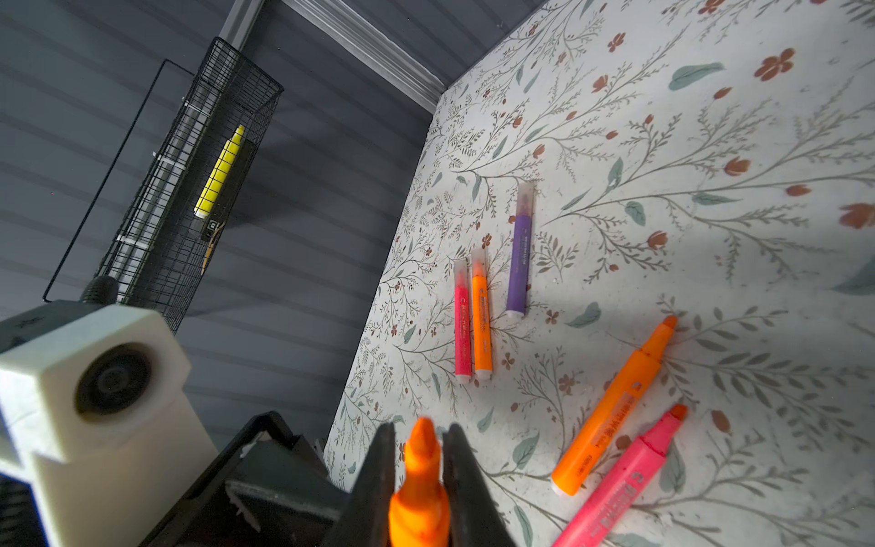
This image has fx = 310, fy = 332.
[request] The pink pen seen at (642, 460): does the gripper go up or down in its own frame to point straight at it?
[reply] Down
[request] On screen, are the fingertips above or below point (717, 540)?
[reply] Above
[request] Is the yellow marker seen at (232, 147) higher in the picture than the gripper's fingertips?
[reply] Yes
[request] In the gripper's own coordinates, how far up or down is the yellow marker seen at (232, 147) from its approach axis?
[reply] 4.3 centimetres up
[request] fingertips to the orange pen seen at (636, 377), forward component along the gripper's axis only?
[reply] 7.0 centimetres
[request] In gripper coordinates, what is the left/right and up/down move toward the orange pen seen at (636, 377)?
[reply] 12.1 centimetres right / 4.3 centimetres down
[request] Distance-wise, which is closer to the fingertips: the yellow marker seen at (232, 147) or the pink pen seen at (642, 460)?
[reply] The pink pen
